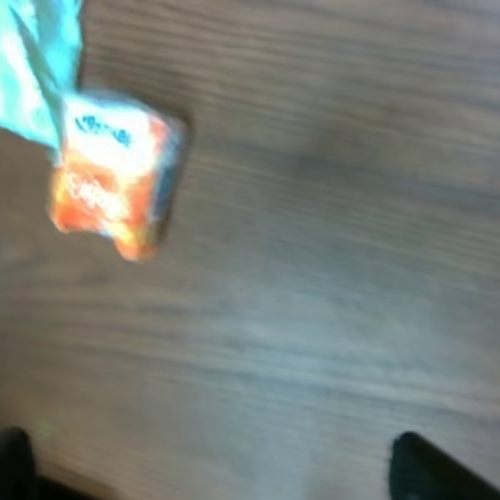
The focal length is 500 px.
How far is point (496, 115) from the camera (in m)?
0.194
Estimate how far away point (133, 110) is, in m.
0.215
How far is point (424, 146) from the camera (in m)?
0.208
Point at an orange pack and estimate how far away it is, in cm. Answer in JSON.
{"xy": [121, 150], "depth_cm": 22.0}
